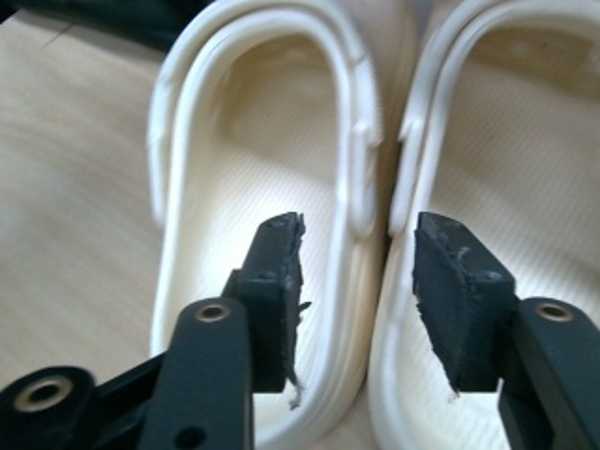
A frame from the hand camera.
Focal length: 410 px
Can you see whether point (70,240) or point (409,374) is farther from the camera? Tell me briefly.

Point (70,240), I'd say.

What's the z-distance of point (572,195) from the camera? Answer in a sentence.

It's about 0.180 m away.

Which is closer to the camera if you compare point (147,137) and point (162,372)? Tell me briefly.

Point (162,372), by the look of it.

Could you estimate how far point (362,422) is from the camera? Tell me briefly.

Close to 0.175 m.

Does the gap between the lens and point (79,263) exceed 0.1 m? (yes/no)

Yes

